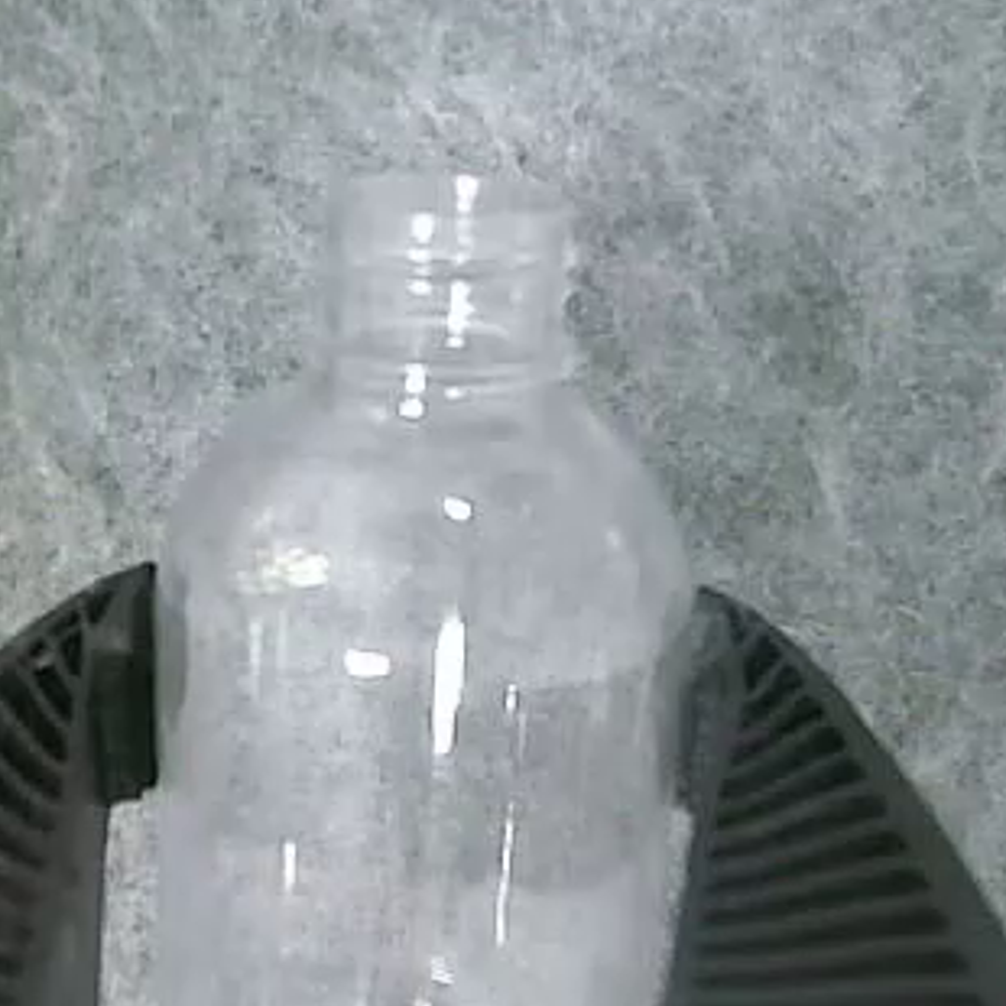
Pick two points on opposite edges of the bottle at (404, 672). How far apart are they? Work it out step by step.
Real size: about 4.7 cm
Edge pixels: (159, 669), (671, 676)
Apparent size = sqrt((671 - 159)^2 + (676 - 669)^2) = 512 px
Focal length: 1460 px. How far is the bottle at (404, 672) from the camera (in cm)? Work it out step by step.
Distance = focal length * real size / apparent size = 1460 * 4.7 / 512 = 13.4 cm
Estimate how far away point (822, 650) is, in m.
0.17
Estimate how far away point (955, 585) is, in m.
0.17
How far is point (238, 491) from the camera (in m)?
0.14
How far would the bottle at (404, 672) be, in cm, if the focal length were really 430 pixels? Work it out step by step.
Distance = focal length * real size / apparent size = 430 * 4.7 / 512 = 3.9 cm
